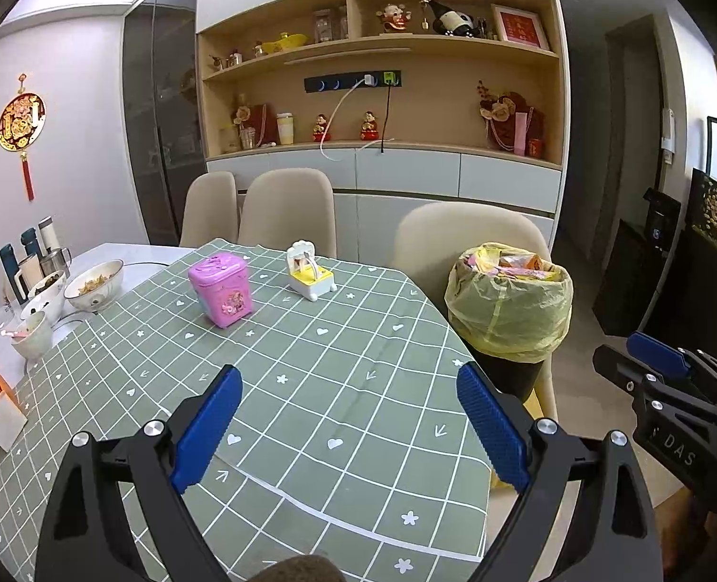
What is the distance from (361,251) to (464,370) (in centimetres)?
122.8

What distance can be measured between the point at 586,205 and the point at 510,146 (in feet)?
6.096

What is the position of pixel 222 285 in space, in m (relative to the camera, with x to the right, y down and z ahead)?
(-0.190, -0.008, 0.380)

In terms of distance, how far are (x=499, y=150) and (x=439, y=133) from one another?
29.2 centimetres

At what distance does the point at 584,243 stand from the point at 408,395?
3030 millimetres

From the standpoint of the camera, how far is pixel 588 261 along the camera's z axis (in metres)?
2.283

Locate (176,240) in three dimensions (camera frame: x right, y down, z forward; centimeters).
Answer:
(-121.3, -34.2, 166.0)

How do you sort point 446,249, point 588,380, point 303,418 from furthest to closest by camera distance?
point 588,380 → point 446,249 → point 303,418

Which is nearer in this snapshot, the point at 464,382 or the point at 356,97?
the point at 464,382

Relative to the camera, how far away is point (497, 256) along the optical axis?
1.721 ft

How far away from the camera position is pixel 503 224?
0.563m

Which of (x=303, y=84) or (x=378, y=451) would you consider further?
(x=303, y=84)

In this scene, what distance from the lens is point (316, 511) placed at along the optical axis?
0.648ft

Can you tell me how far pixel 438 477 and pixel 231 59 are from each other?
1885 mm

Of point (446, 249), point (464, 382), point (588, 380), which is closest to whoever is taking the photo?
point (464, 382)

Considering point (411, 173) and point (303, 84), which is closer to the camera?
point (411, 173)

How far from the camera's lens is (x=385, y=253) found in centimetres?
128.3

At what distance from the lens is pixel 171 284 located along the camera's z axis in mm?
533

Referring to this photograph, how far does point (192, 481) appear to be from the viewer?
0.060m

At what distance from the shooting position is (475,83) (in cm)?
100.5

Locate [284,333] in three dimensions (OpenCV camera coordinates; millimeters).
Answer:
(-107, 61, 409)

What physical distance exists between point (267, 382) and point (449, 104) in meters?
1.349

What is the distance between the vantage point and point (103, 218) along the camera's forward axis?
1.381 meters
